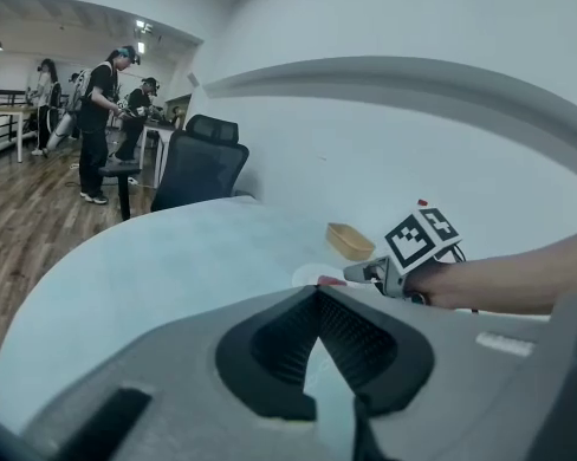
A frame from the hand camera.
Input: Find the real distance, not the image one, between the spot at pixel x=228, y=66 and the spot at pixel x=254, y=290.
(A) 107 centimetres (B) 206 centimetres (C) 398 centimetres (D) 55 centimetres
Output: B
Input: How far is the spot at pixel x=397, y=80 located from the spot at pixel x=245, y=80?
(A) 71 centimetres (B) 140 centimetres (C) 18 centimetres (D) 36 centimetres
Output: B
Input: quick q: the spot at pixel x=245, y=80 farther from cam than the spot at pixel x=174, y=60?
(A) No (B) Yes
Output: A
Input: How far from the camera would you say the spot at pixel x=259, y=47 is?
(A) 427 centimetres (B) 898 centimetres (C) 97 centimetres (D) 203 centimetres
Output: C
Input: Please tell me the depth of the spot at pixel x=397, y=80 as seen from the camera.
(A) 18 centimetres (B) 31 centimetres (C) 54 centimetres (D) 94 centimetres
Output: C
